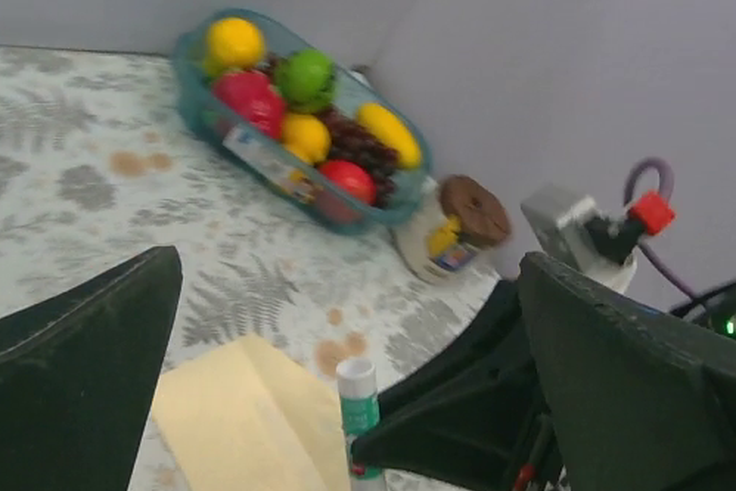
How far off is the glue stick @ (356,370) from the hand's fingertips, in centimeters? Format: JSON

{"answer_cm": 16.2}

